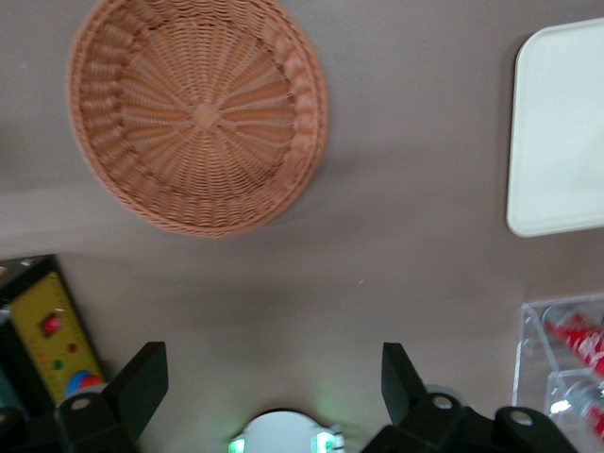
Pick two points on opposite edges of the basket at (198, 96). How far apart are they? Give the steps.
Physical size ≈ 29.5 cm
Edges: (71, 118), (327, 118)
Size in pixels = 327 - 71 = 256 px
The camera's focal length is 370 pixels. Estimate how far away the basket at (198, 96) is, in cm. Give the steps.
Depth = focal length * physical size / size in pixels = 370 * 29.5 / 256 = 42.6 cm
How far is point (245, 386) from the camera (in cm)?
63.1
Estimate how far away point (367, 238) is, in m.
0.53
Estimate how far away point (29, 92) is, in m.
0.46
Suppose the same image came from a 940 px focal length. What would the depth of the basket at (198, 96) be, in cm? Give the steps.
Depth = focal length * physical size / size in pixels = 940 * 29.5 / 256 = 108.3 cm
